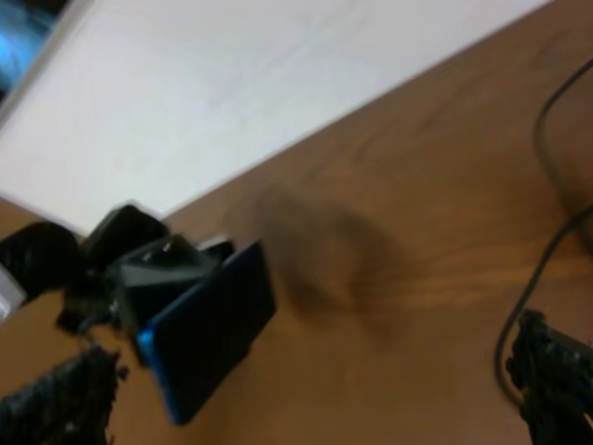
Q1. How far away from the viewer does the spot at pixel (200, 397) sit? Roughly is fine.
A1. 28 centimetres

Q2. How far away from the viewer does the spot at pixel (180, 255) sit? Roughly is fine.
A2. 33 centimetres

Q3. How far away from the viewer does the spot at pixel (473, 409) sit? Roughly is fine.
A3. 32 centimetres

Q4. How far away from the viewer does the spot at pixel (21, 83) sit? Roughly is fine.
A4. 67 centimetres

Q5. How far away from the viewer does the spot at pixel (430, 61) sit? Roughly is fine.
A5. 56 centimetres

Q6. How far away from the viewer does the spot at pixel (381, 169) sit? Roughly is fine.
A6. 53 centimetres

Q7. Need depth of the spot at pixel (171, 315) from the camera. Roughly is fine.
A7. 26 centimetres

